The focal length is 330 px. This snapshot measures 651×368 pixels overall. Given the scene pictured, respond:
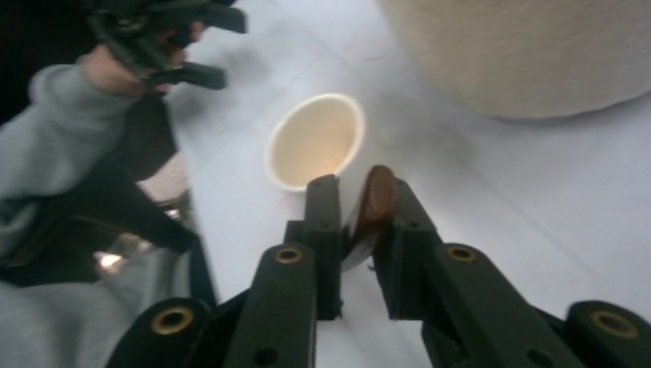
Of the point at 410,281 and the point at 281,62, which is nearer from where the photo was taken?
the point at 410,281

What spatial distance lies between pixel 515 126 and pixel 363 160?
0.338ft

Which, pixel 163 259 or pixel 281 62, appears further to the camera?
pixel 163 259

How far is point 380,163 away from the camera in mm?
187

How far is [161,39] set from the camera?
0.340m

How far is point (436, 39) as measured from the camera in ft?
0.500

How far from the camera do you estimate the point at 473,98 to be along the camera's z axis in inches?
7.17

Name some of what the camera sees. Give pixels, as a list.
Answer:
- handle (376, 197)

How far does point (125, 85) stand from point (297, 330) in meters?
0.423

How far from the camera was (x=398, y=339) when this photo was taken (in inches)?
7.22

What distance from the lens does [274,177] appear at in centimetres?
18.8

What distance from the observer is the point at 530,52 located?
13.6 cm

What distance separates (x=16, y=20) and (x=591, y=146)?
1303 millimetres

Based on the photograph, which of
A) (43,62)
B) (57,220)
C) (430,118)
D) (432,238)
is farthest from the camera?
(43,62)

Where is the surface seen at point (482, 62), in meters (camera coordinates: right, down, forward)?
(0.072, -0.055, 0.150)

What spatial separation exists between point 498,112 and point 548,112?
0.024 metres

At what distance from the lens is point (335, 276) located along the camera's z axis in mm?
78

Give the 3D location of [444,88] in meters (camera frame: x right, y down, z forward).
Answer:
(0.069, -0.055, 0.192)
